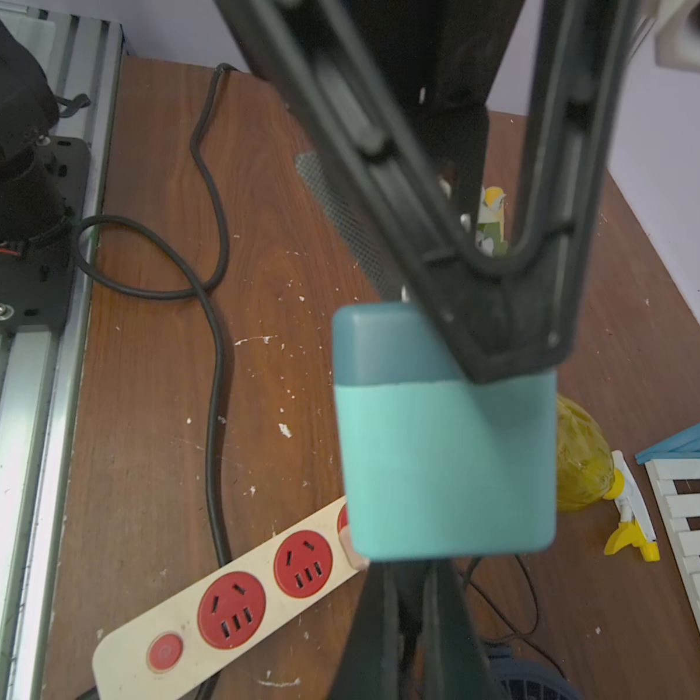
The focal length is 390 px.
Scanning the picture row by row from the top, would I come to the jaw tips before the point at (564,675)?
yes
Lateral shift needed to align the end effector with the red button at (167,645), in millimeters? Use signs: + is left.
131
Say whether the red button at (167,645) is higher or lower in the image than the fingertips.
lower
